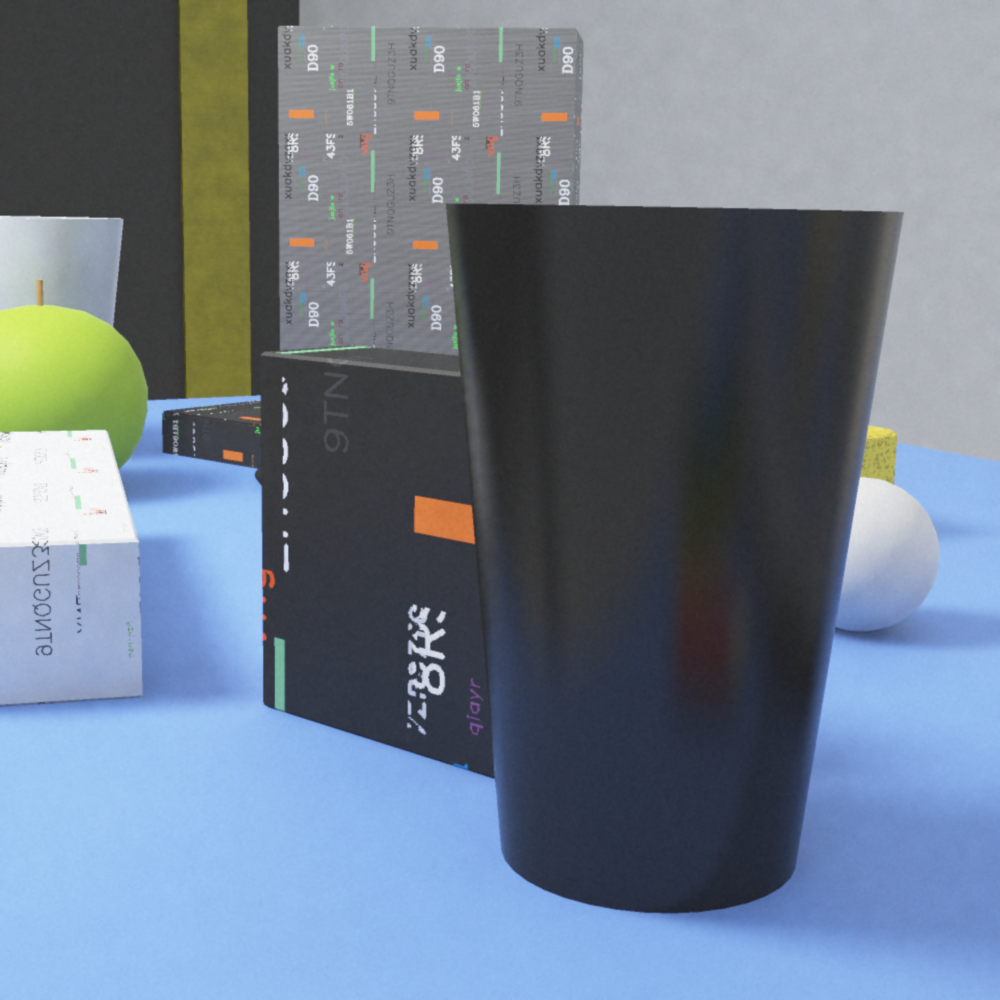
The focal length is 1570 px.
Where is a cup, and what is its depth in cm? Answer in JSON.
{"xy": [662, 527], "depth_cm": 24.1}
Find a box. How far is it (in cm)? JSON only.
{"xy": [372, 551], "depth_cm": 33.3}
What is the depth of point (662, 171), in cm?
329.9
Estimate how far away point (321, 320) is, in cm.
88.4
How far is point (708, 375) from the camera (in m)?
0.235
